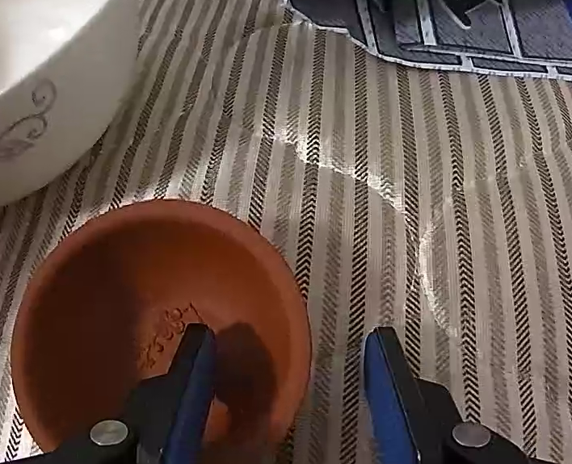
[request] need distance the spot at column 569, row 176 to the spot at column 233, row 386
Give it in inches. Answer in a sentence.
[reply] The distance from the spot at column 569, row 176 to the spot at column 233, row 386 is 5.1 in.
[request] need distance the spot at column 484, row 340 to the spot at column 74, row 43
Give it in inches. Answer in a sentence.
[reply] The distance from the spot at column 484, row 340 to the spot at column 74, row 43 is 5.4 in.
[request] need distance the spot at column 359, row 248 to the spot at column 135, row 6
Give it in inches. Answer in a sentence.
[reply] The distance from the spot at column 359, row 248 to the spot at column 135, row 6 is 4.1 in.
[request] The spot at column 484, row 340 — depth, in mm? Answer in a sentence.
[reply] The distance from the camera to the spot at column 484, row 340 is 129 mm.
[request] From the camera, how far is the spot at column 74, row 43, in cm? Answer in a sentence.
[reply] Seen from the camera, the spot at column 74, row 43 lies at a depth of 11.5 cm.
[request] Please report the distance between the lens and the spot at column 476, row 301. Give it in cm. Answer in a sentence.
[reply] The range from the camera to the spot at column 476, row 301 is 13.5 cm.
